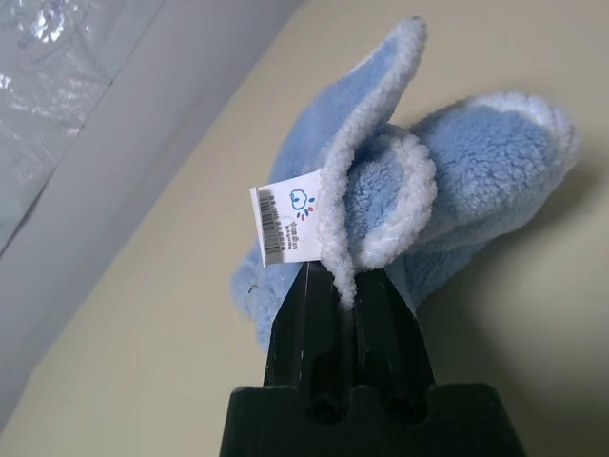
Is the spot at (x=98, y=241) farther from the camera than the spot at (x=518, y=412), or is it the other way around?
a) the spot at (x=518, y=412) b) the spot at (x=98, y=241)
b
How far off is the spot at (x=442, y=57) from whoever took this picture?
a) 52 cm b) 105 cm c) 26 cm d) 212 cm
c
Checking: how far is the white tag at (x=288, y=220) from my camera right now?
a) 11 cm b) 24 cm
a
Is the white edging at (x=344, y=249) set back farther from the camera than the spot at (x=135, y=421)?
a) No b) Yes
a
How far back from the lens is the spot at (x=226, y=72)?
a) 80 cm b) 149 cm c) 43 cm
a
Distance from the spot at (x=255, y=364) to the white tag at (x=288, y=220)?
a) 8 cm b) 14 cm
b
Does the spot at (x=255, y=364) sit beyond the 40 cm mark from the camera?
a) Yes b) No
b
